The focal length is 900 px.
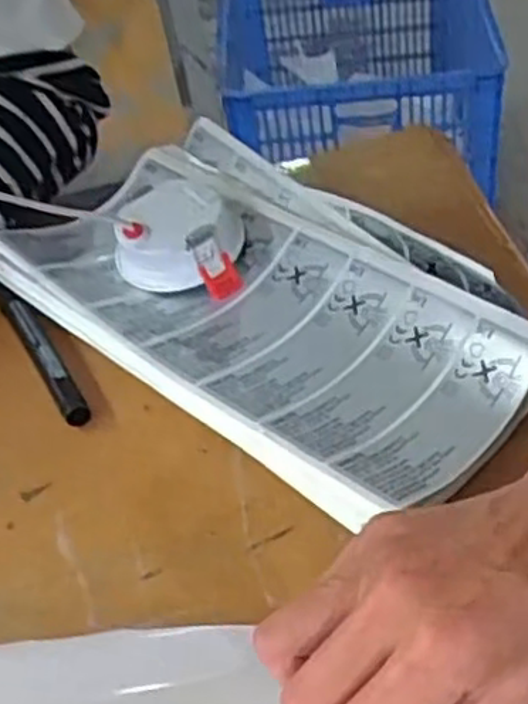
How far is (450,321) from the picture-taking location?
0.447 m

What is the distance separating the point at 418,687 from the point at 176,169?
421mm

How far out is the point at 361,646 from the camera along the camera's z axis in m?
0.254

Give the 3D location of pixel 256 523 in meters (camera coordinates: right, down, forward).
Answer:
(-0.004, 0.080, 0.418)

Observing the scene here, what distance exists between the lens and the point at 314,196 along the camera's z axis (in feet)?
1.773

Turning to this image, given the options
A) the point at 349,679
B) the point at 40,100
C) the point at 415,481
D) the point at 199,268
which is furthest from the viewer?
the point at 40,100

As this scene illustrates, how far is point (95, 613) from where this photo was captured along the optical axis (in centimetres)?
39.6

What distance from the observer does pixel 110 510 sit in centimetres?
44.2

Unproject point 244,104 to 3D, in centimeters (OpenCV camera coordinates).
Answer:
(-2.4, -40.3, 160.9)

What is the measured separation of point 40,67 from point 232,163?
0.138 m

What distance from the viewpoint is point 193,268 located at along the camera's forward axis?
509 mm

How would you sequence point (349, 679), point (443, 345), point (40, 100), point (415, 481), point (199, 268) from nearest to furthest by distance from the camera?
1. point (349, 679)
2. point (415, 481)
3. point (443, 345)
4. point (199, 268)
5. point (40, 100)

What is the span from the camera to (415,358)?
44.7cm

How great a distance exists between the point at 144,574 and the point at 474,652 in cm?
20.5

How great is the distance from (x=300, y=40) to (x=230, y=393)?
2045mm

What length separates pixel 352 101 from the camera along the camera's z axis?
1622 millimetres

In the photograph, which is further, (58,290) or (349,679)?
(58,290)

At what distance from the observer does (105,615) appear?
0.395 metres

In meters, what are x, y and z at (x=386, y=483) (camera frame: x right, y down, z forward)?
(0.053, 0.057, 0.385)

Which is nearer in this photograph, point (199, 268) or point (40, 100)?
point (199, 268)

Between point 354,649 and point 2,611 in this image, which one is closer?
point 354,649

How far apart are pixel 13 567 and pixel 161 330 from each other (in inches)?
5.58

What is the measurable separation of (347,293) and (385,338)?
0.039 m
